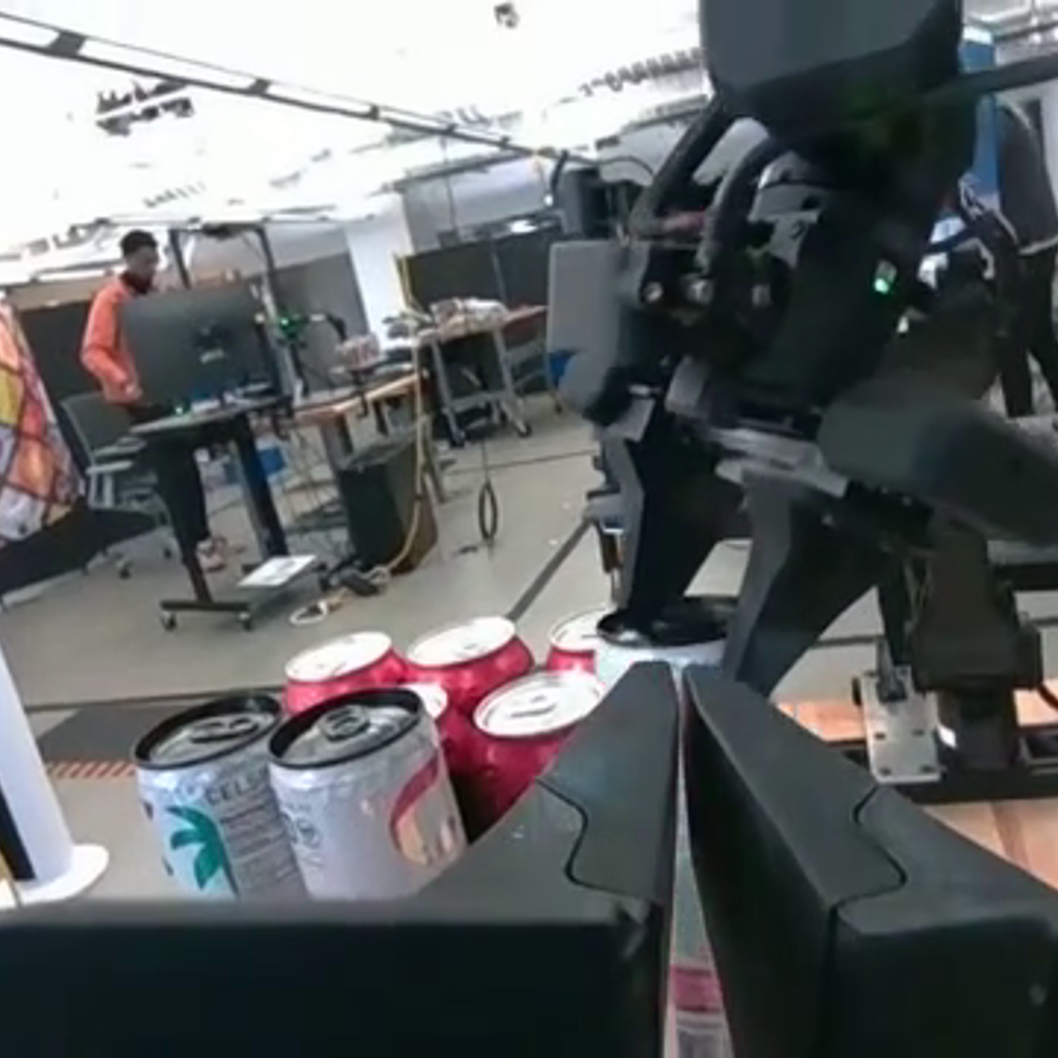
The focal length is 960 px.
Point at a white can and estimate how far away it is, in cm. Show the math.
Position in the image: (357, 762)
Edge pixels: (288, 822), (445, 773)
Span in pixels = √((445 - 288)² + (822 - 773)²) = 164 px
True span ≈ 5.2 cm
Distance = focal length × true span / span in pixels = 960 × 5.2 / 164 = 30.4 cm
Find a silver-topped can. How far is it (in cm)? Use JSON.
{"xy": [207, 789], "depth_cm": 31.9}
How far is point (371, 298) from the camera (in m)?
5.607
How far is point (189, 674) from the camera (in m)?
3.677
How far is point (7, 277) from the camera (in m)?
5.062
